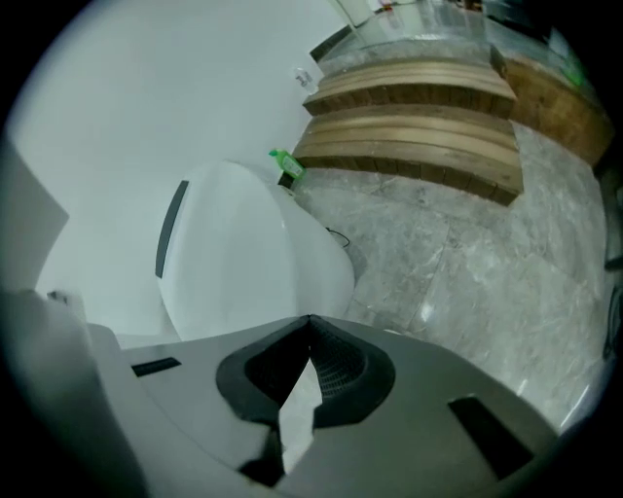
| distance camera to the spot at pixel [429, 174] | 40.5 cm |
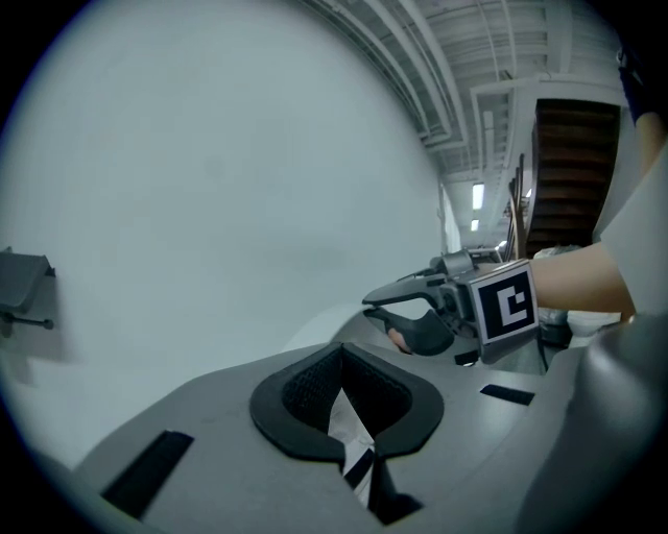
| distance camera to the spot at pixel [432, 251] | 144.9 cm |
